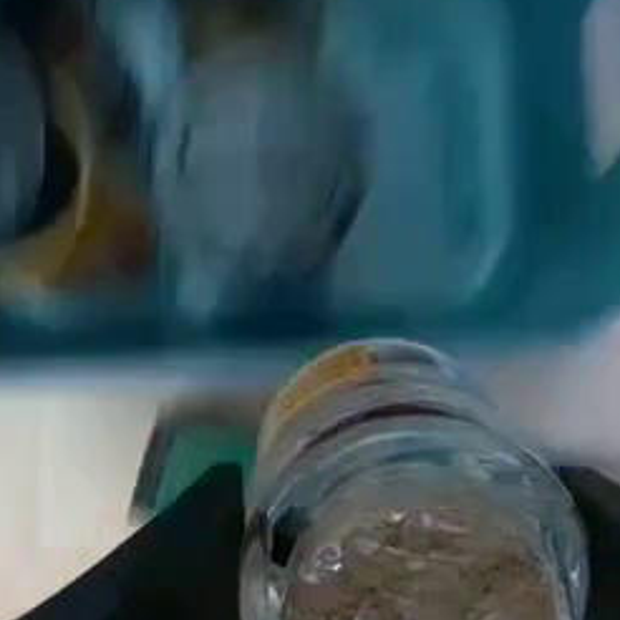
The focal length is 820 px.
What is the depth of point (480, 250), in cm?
26.2
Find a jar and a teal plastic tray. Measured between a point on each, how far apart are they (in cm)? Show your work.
Jar: at (417, 553), depth ~ 8.2 cm
Teal plastic tray: at (490, 13), depth ~ 26.1 cm
Gap across the image ~ 14.0 cm
Depth gap = 26.1 - 8.2 = 17.9 cm
Straight-line distance = sqrt(gap across the image**2 + depth gap**2) = sqrt(14.0**2 + 17.9**2) = 22.7 cm
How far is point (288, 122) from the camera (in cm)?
25.8
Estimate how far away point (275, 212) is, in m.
0.26
